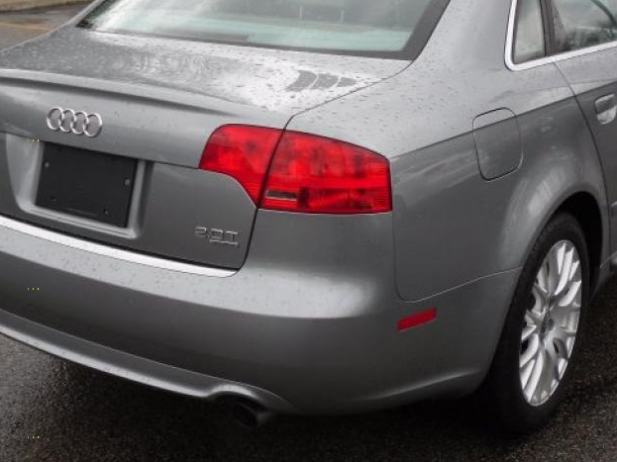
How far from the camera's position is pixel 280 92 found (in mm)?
2802

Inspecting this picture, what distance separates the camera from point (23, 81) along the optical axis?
3.07 m

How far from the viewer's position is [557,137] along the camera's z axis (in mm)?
3271

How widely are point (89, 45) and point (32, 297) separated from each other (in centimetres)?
85

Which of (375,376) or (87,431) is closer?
(375,376)

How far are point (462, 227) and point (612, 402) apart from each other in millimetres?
1136

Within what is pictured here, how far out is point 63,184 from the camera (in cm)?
296

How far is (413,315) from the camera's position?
9.13 feet

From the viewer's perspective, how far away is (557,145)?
129 inches

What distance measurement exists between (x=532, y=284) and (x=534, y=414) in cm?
46

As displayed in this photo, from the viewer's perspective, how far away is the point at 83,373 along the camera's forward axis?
382cm

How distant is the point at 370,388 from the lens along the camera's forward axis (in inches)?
110

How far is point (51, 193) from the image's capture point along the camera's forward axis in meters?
2.99

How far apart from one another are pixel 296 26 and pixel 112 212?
35.3 inches

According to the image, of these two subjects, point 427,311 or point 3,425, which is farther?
point 3,425

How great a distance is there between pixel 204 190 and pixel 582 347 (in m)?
1.97

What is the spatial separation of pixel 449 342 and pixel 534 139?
0.68 metres

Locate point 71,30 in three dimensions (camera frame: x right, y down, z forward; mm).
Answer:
(-805, -684, 3649)

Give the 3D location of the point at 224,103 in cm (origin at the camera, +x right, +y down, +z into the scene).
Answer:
(-22, -33, 274)

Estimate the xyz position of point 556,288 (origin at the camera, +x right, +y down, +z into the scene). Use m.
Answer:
(0.79, 0.18, 3.41)
